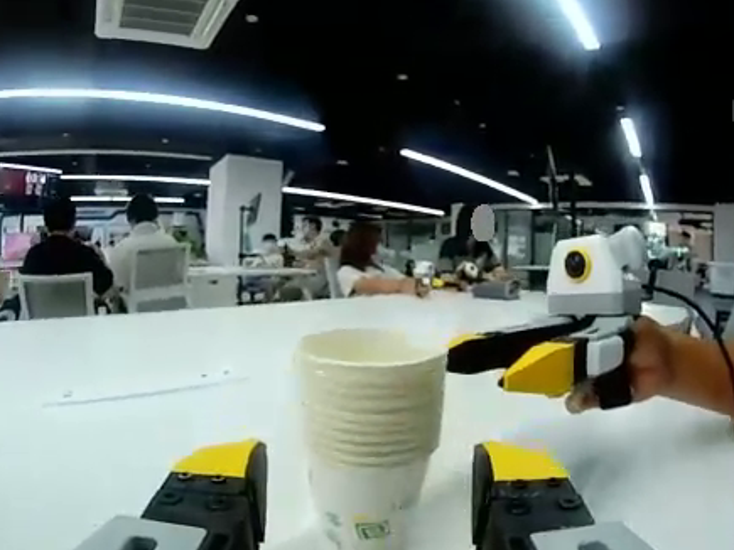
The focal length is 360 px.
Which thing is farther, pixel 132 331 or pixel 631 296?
pixel 132 331

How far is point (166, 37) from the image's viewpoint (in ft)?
6.29

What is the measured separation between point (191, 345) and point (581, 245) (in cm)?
62.3

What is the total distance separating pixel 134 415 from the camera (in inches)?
11.87

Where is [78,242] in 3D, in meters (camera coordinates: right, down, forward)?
(-1.637, -0.200, 1.539)

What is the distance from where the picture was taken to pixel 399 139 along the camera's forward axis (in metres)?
4.66

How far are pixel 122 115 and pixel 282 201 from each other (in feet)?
9.84

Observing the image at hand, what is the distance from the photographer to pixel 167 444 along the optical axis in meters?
0.26

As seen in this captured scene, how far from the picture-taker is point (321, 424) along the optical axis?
139 millimetres

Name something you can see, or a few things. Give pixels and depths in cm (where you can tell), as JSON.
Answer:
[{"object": "white table", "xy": [27, 468]}, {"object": "thin strip", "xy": [142, 393], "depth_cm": 35.9}]

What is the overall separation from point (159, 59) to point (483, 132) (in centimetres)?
380.9

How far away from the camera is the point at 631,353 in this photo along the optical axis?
21.3cm

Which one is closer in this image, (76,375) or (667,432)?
(667,432)

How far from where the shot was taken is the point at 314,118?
407.0cm

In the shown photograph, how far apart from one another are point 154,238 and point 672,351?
2.45 meters

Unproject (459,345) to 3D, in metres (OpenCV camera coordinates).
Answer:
(0.063, 0.047, 0.234)

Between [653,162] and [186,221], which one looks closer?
[653,162]

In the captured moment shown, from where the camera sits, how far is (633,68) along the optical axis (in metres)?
2.07
